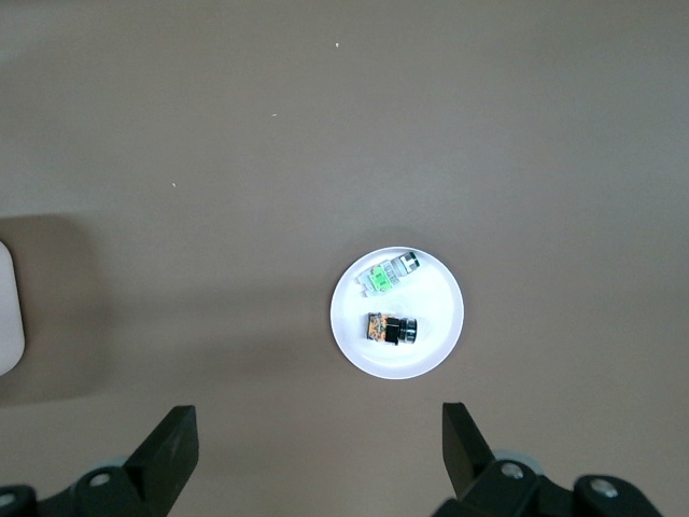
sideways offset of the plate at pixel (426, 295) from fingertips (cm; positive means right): +12.7
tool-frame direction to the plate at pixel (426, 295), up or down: down
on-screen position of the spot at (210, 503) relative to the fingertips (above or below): below
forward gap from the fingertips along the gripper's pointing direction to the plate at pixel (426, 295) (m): 0.421
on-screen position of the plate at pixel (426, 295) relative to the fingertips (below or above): above
